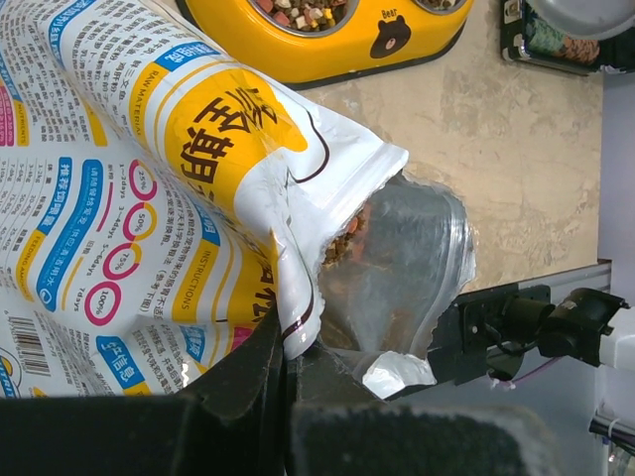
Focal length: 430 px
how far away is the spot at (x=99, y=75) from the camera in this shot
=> Around 0.170 m.
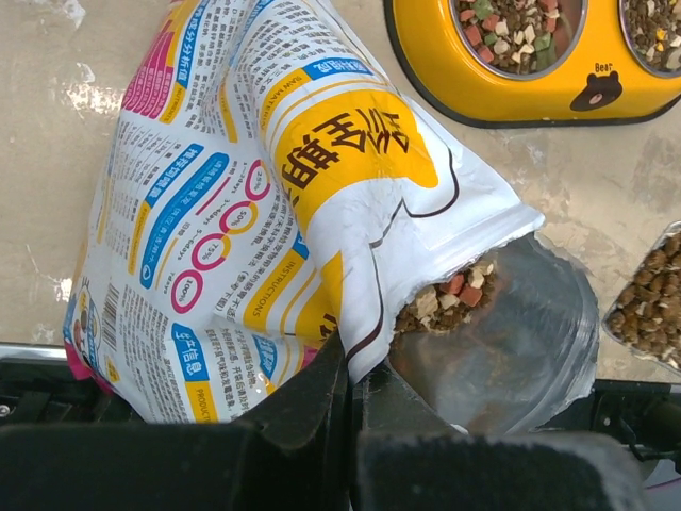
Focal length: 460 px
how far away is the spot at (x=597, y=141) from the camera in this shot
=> Around 0.471 m.
